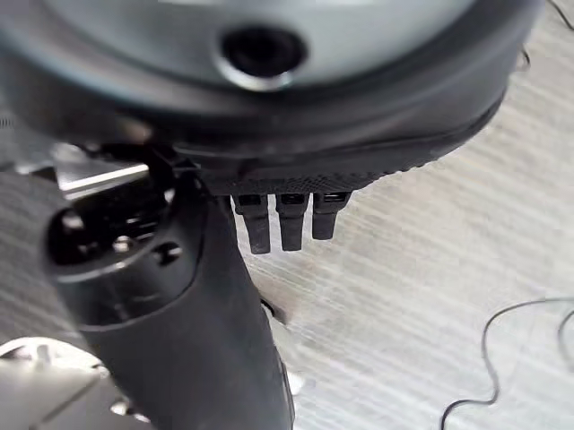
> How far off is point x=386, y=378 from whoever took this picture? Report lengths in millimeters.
644
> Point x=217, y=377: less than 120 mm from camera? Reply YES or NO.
YES
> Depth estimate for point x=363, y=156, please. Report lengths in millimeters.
64
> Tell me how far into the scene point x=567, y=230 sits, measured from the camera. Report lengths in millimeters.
691
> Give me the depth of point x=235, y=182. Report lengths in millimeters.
73
